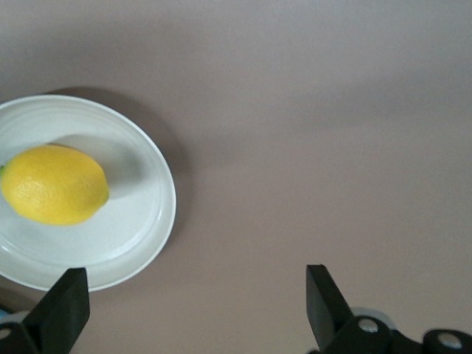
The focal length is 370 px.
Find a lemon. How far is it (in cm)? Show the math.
Location: (56, 184)
Endpoints: (54, 144), (54, 225)
Size in the image = 225 - 144 = 81 px
Real size ≈ 6.3 cm
Distance = focal length × real size / size in the image = 370 × 6.3 / 81 = 28.8 cm
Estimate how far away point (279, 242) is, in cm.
38.7
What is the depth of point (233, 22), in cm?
30.9
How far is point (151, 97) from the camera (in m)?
0.323
